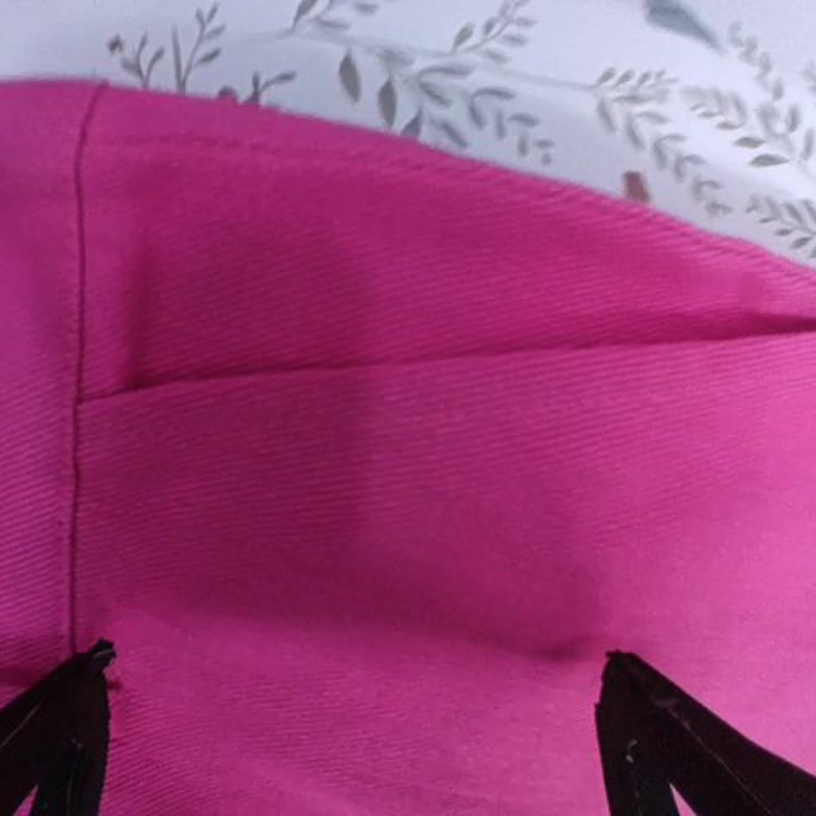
> Looking at this frame, how far are the fingertips from the long pink cloth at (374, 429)? Use a full sentence.
The long pink cloth sits 4.8 centimetres from the gripper's fingertips.
